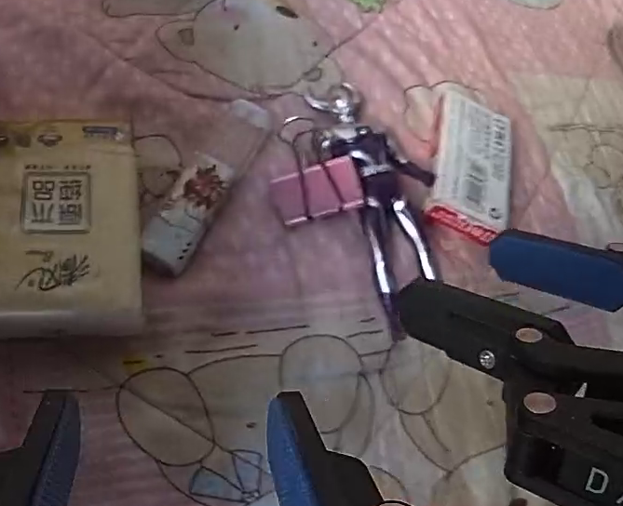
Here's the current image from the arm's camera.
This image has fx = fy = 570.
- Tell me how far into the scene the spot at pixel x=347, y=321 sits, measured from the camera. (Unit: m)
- 0.211 m
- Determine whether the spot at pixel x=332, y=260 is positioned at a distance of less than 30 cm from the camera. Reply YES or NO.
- YES
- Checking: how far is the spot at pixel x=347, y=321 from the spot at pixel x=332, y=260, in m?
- 0.023 m
